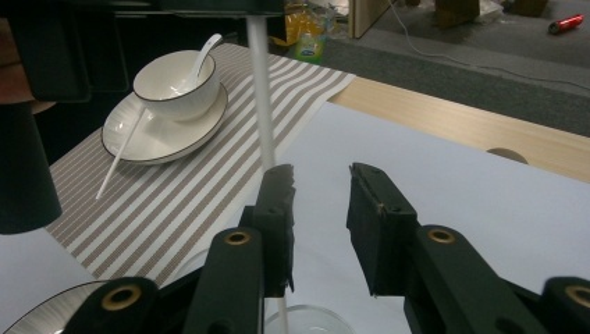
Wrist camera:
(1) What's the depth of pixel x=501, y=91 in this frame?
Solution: Maybe 137.0 cm.
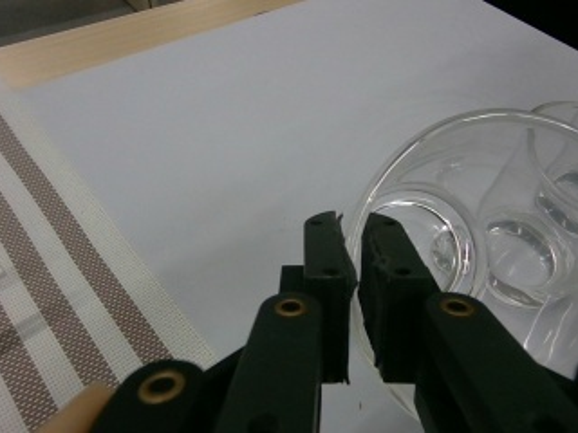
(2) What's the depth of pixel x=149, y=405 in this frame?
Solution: Maybe 5.5 cm.
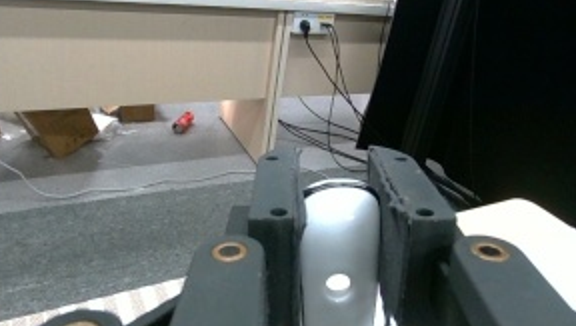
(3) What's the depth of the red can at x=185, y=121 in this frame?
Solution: Maybe 211.2 cm.
